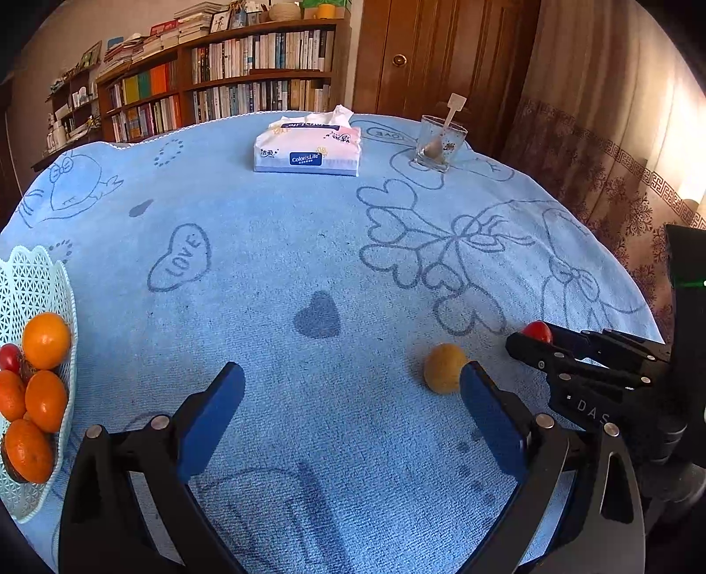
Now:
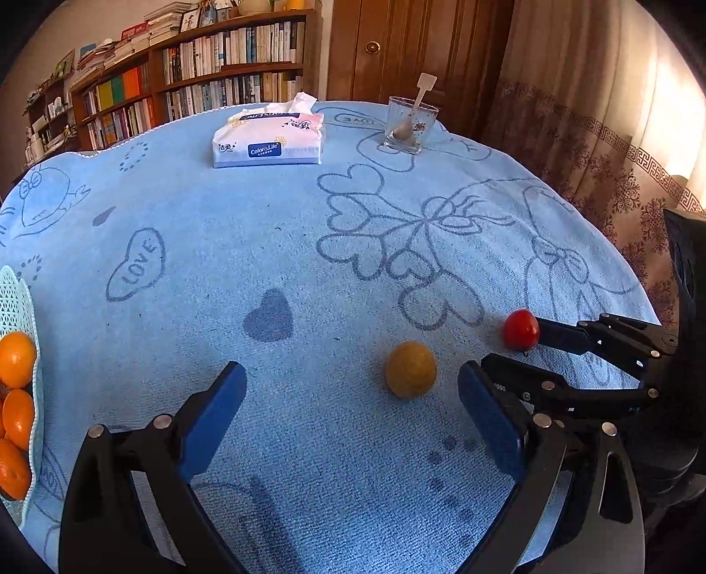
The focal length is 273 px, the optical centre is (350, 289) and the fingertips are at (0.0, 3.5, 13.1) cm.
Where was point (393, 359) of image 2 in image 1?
[430, 359]
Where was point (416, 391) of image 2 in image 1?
[450, 388]
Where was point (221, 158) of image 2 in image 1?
[262, 163]
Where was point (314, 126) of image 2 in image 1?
[354, 140]
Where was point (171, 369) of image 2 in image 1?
[221, 360]
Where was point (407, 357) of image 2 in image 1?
[442, 358]
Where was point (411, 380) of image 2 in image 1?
[445, 378]
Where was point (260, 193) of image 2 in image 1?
[302, 200]
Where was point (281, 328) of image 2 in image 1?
[329, 327]
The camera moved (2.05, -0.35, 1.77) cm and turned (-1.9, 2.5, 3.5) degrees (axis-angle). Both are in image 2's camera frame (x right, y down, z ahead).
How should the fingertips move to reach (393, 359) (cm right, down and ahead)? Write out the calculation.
Match in image 1: (430, 359)
Lens distortion: too large to triangulate
Depth by eye ≈ 12.7 cm
Right of the camera ≈ 2.1 cm
Down from the camera ≈ 3.4 cm
From the fingertips = (right, down, depth) - fingertips = (2.1, 3.4, 12.7) - (0.0, 3.5, 13.1) = (2.1, -0.1, -0.4) cm
Between the fingers? maybe
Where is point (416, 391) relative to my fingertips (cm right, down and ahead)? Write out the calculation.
Match in image 1: (450, 388)
Lens distortion: too large to triangulate
Depth by eye ≈ 12.1 cm
Right of the camera ≈ 3.2 cm
Down from the camera ≈ 4.9 cm
From the fingertips = (right, down, depth) - fingertips = (3.2, 4.9, 12.1) - (0.0, 3.5, 13.1) = (3.2, 1.4, -1.0) cm
Between the fingers? maybe
